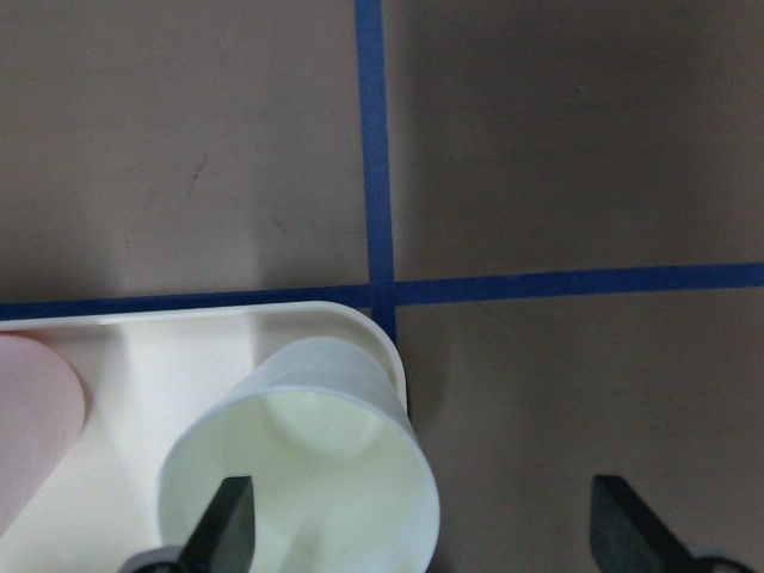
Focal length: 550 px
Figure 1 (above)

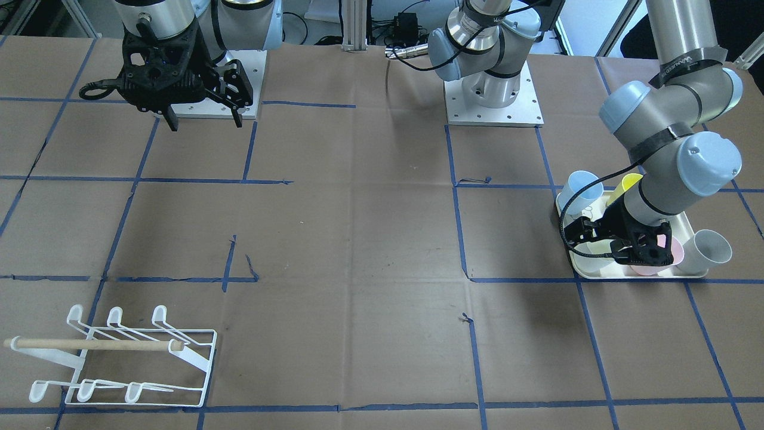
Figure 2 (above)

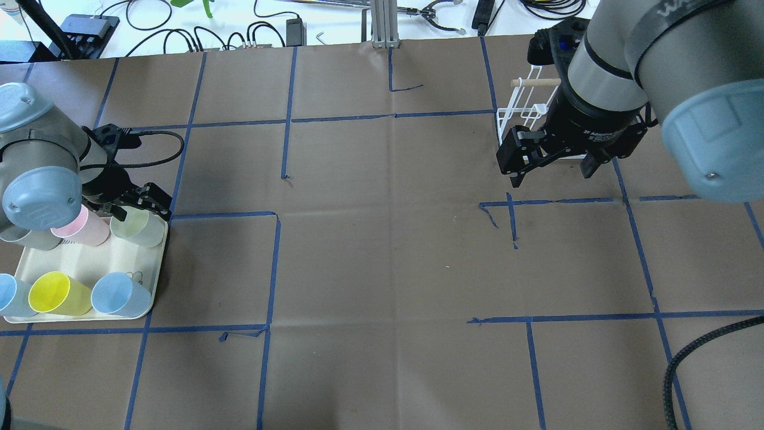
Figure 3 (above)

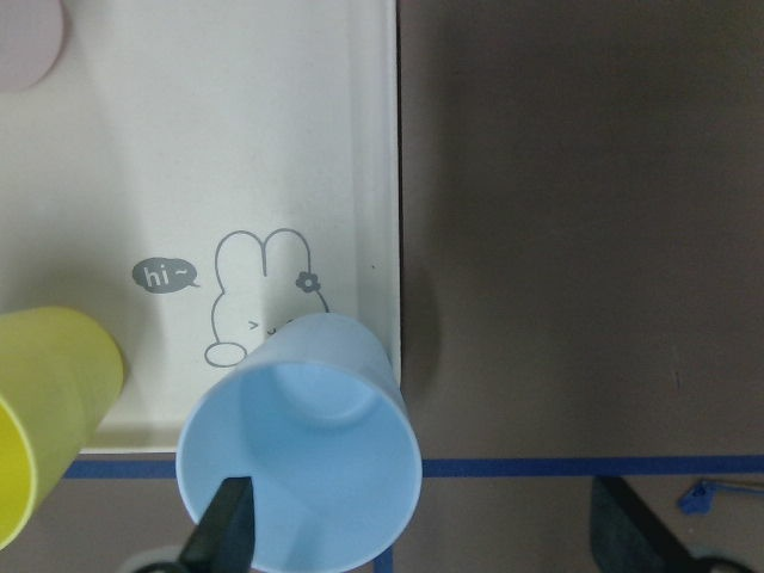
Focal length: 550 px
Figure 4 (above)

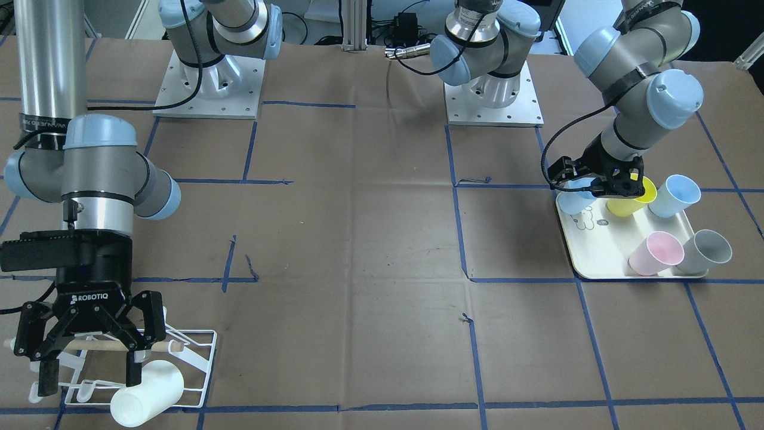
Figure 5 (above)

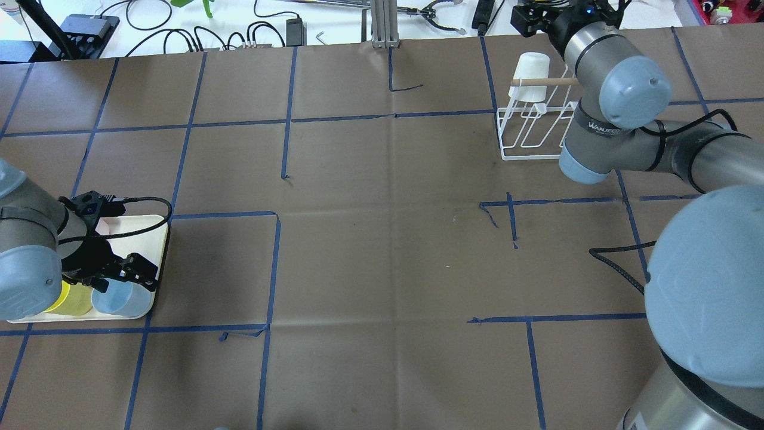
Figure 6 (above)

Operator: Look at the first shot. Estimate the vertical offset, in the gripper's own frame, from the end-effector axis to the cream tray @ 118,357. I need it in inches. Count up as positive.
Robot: 0.9
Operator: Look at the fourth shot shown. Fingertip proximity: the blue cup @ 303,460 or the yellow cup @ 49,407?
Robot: blue cup
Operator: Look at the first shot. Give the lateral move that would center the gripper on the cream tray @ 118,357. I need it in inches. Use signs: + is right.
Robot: -4.8
